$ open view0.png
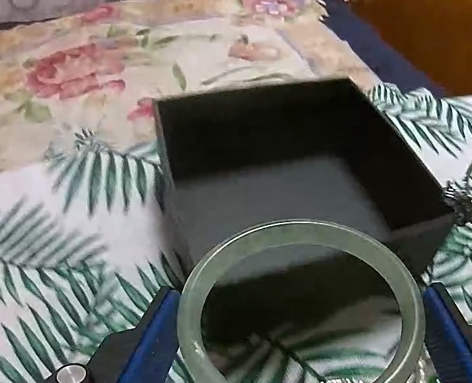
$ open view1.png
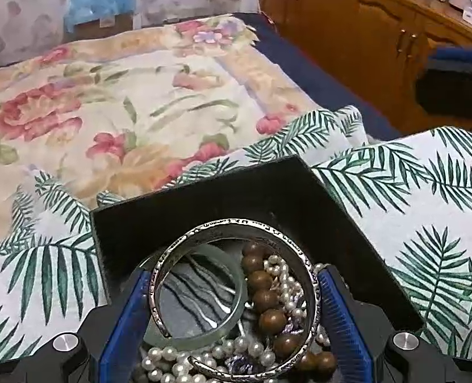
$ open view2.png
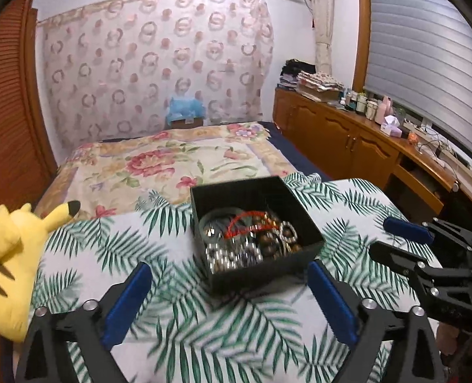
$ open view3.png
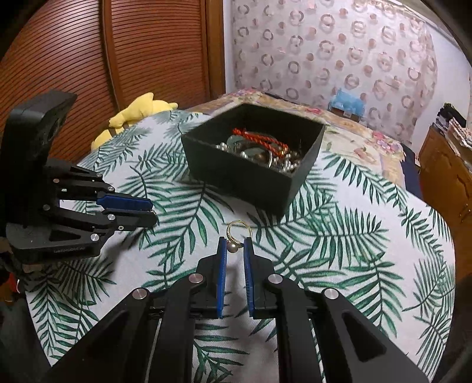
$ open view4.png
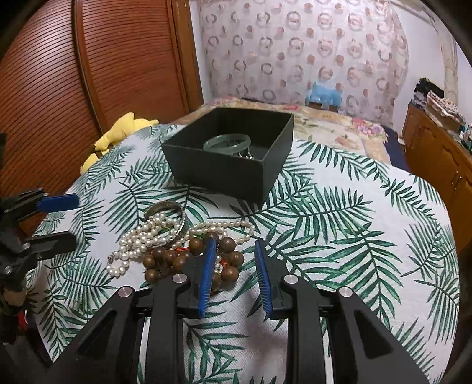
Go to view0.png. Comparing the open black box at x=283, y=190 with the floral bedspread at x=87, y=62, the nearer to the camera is the open black box.
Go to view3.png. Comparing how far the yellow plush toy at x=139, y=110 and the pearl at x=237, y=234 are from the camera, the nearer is the pearl.
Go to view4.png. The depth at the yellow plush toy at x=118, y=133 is 579 millimetres.
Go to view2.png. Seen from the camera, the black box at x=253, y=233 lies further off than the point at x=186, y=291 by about 38 millimetres.
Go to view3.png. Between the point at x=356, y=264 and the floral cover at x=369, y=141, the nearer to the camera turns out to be the point at x=356, y=264.
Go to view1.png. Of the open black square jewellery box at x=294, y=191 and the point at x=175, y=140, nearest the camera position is the open black square jewellery box at x=294, y=191.
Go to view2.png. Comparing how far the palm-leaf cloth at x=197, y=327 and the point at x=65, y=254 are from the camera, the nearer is the palm-leaf cloth at x=197, y=327.
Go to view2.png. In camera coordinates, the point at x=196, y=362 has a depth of 138 millimetres.
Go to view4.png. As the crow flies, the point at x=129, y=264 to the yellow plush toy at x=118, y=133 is 641 millimetres.
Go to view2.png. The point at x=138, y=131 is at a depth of 1784 millimetres.
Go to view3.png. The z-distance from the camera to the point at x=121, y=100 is 701 millimetres.
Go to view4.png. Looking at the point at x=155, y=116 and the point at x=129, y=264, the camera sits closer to the point at x=129, y=264.
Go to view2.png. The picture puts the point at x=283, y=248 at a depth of 229 millimetres.
